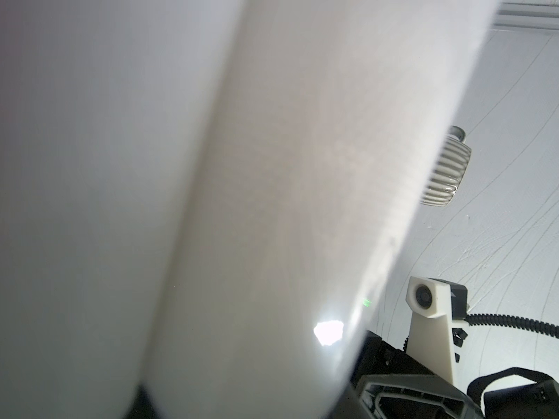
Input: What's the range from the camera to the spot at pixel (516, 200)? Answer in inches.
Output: It's roughly 17.7in from the lens.
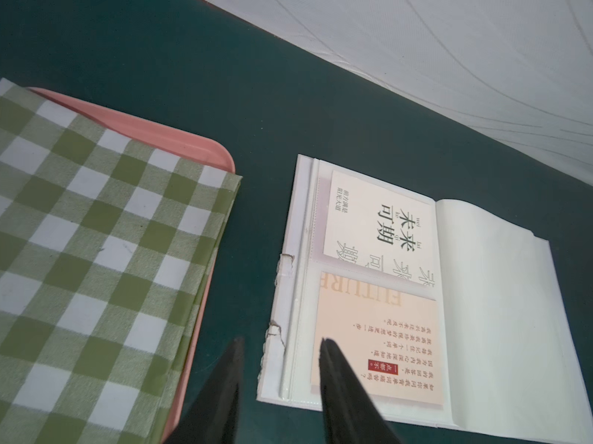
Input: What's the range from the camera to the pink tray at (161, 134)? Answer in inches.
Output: It's roughly 9.7in from the lens.
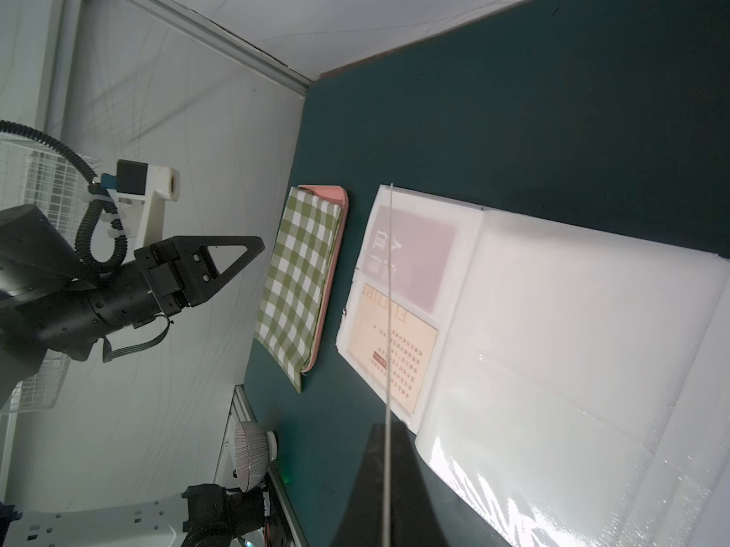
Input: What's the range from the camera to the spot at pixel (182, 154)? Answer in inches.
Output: It's roughly 25.1in from the lens.
